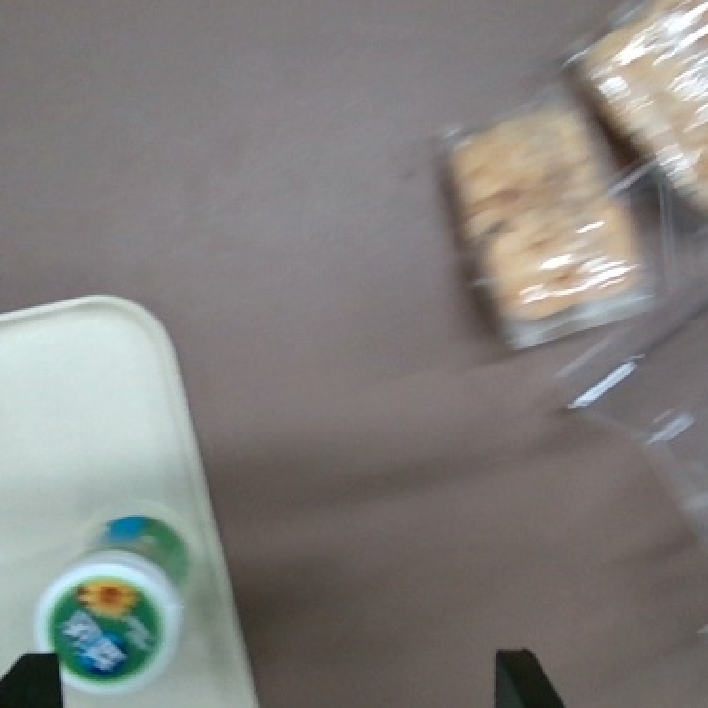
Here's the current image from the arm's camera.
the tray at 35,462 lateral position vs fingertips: Left: 13.7 centimeters.
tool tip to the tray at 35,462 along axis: 20.7 centimeters.
